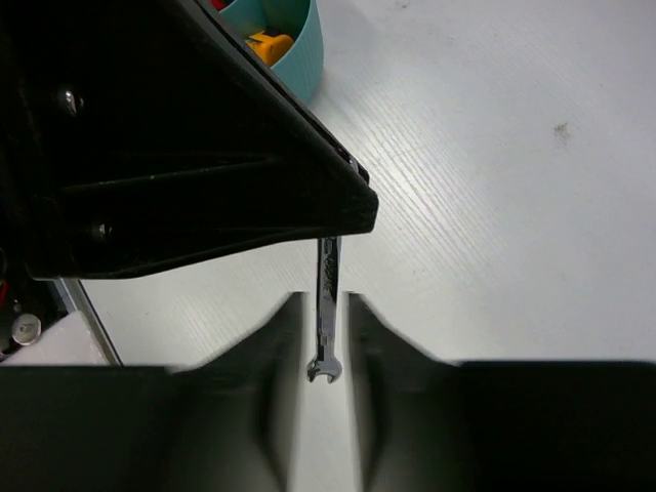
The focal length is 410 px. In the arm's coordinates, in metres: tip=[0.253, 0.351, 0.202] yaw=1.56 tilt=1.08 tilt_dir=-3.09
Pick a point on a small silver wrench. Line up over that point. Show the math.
Small silver wrench: at (327, 277)
Going straight down, the gripper lands at: (324, 300)
Error right in the image ≈ 0.002 m
Error up in the image ≈ 0.008 m
Image right, in the arm's axes = (cos(yaw), sin(yaw)) = (cos(1.56), sin(1.56)) = (0.011, 1.000)
Image up, in the arm's axes = (-sin(yaw), cos(yaw)) = (-1.000, 0.011)
Move = error right * image right + error up * image up = 0.002 * (0.011, 1.000) + 0.008 * (-1.000, 0.011) = (-0.008, 0.002) m
New position = tip + move = (0.253, 0.351) + (-0.008, 0.002) = (0.245, 0.353) m
Distance to move = sqrt((-0.008)^2 + 0.002^2) = 0.008 m
Lined up to begin with (within 0.02 m)? 0.008 < 0.02, so yes
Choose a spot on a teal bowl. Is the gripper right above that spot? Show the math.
Teal bowl: at (302, 51)
Going straight down, the gripper lands at: (324, 300)
Error right in the image ≈ -0.031 m
Error up in the image ≈ 0.198 m
Image right, in the arm's axes = (cos(yaw), sin(yaw)) = (cos(1.56), sin(1.56)) = (0.011, 1.000)
Image up, in the arm's axes = (-sin(yaw), cos(yaw)) = (-1.000, 0.011)
Move = error right * image right + error up * image up = -0.031 * (0.011, 1.000) + 0.198 * (-1.000, 0.011) = (-0.198, -0.029) m
New position = tip + move = (0.253, 0.351) + (-0.198, -0.029) = (0.055, 0.322) m
Distance to move = sqrt((-0.198)^2 + (-0.029)^2) = 0.200 m
Lined up (within 0.02 m)? 0.200 >= 0.02, so no
